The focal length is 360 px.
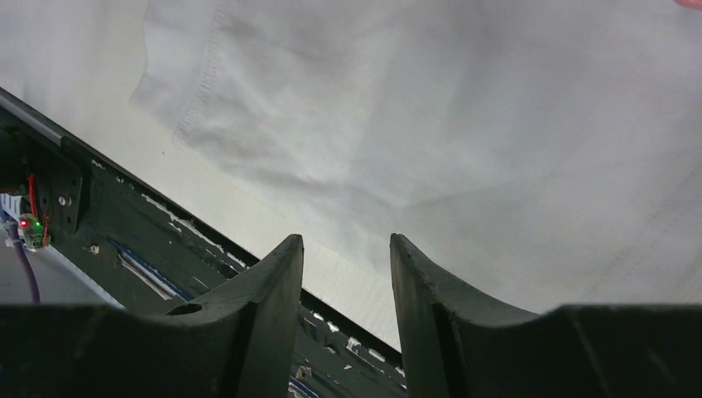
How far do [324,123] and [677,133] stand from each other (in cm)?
17.2

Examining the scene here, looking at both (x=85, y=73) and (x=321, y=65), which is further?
(x=85, y=73)

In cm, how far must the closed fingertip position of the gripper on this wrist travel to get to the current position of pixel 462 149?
8.6

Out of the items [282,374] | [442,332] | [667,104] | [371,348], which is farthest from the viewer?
[371,348]

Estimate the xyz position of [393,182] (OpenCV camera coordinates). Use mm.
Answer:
(26, -10, 208)

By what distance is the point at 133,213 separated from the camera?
1.017 ft

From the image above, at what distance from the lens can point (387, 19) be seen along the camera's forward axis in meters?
0.196

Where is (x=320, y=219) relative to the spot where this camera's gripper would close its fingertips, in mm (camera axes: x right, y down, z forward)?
(-17, -4, 82)

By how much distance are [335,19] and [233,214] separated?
0.493ft

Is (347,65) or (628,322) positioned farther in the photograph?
(347,65)

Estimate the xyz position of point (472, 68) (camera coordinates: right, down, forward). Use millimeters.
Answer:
(63, -67, 182)

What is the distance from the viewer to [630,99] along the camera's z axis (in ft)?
0.517

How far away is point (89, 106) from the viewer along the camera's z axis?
0.314 meters

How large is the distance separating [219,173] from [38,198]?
23.1cm

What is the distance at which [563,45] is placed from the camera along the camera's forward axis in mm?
165

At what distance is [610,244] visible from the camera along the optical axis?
0.168m

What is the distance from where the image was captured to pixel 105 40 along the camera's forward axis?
0.293m

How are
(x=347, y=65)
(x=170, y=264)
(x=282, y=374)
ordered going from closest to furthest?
1. (x=282, y=374)
2. (x=347, y=65)
3. (x=170, y=264)

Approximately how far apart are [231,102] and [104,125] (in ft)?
0.476

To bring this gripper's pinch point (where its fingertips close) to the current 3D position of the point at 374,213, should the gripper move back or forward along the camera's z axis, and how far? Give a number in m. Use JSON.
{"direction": "forward", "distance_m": 0.066}

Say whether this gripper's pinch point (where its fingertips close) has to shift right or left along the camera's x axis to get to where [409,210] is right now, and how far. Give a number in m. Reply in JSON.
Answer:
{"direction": "right", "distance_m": 0.036}

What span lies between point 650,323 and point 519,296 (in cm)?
17.2

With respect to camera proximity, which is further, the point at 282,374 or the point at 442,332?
the point at 282,374

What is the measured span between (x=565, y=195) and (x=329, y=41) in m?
0.154

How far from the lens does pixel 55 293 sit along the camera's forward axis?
1.254ft

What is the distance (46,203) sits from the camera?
347mm

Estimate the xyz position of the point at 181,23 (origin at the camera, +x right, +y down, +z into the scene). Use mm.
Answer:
(-121, -127, 256)
